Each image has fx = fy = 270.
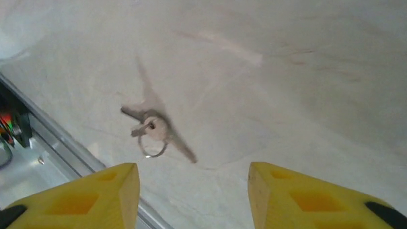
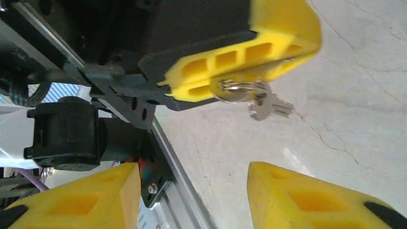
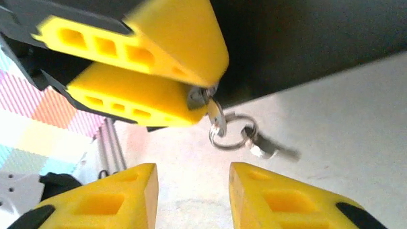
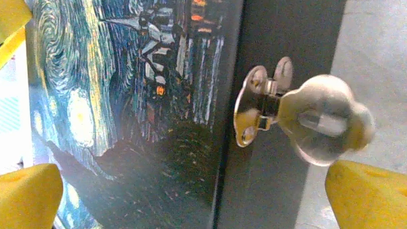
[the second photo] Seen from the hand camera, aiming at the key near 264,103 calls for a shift up.
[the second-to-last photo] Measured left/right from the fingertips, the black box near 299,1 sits 3.3cm to the right.
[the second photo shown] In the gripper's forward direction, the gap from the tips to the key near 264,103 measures 2.6cm.
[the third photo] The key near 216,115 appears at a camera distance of 10.5cm.
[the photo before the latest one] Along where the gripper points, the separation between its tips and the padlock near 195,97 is 2.7cm.
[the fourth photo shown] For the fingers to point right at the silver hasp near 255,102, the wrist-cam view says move up.
